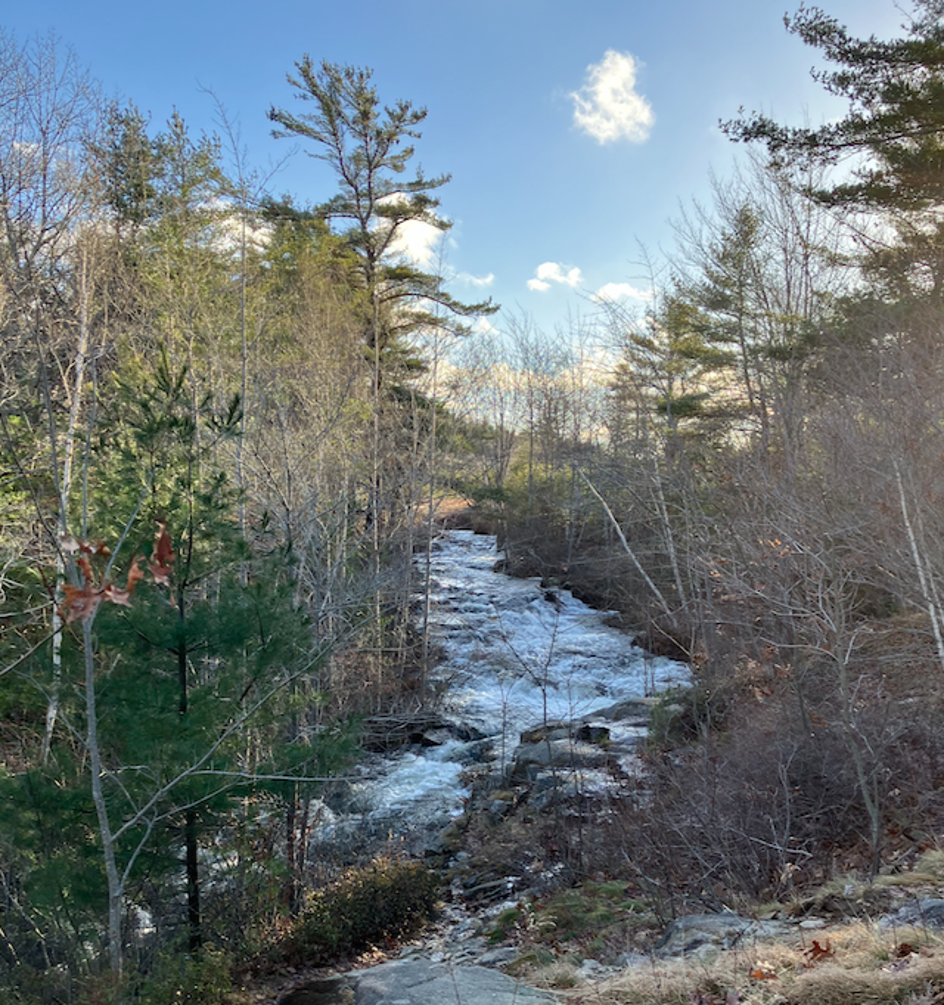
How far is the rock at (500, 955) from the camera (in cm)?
502.7
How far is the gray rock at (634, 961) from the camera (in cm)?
416.8
